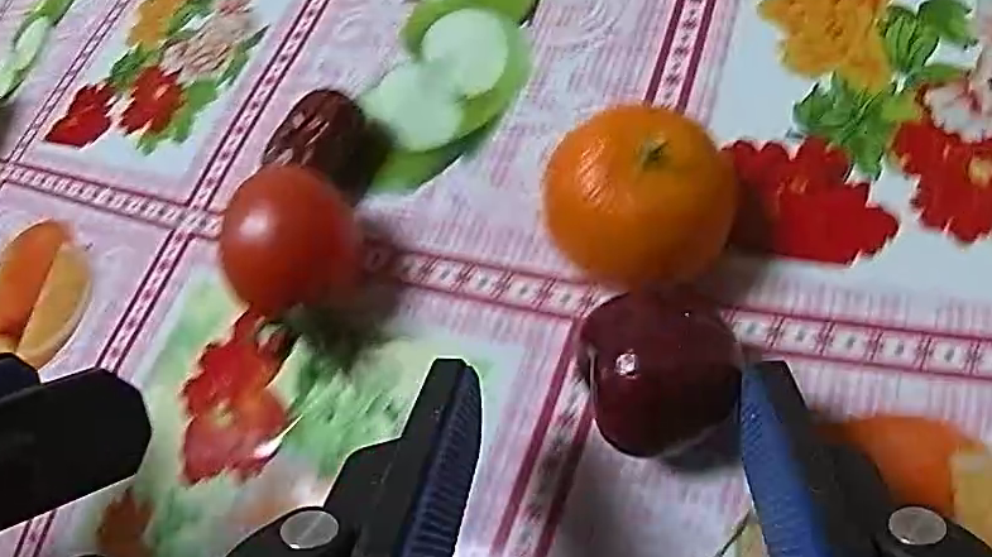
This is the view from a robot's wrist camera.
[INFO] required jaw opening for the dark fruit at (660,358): 2.4cm
